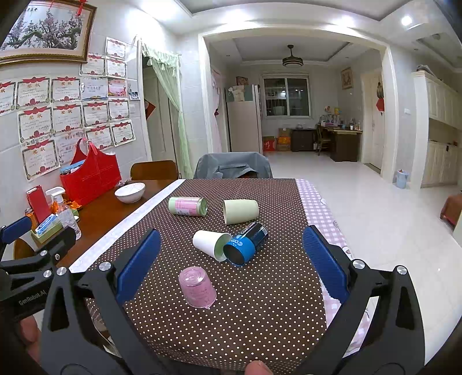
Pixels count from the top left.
* **the green cup at (240, 211) physical width (inches):** 2.9
* **closer one (the white cup at (209, 245), the dotted tablecloth at (260, 302)):** dotted tablecloth
* **the pink cup at (197, 287) vs the blue cup at (245, 243) nearer:** pink cup
* **the green cup at (240, 211) max extent (inches):** 4.4
